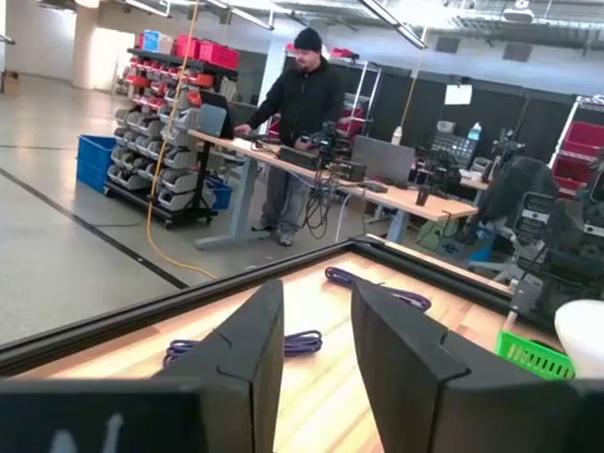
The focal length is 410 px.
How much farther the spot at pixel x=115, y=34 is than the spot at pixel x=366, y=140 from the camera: 2.87 m.
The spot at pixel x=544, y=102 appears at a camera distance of 4.38 m.
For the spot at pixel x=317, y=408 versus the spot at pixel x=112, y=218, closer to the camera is the spot at pixel x=317, y=408.
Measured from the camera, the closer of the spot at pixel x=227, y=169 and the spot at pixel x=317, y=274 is the spot at pixel x=317, y=274.
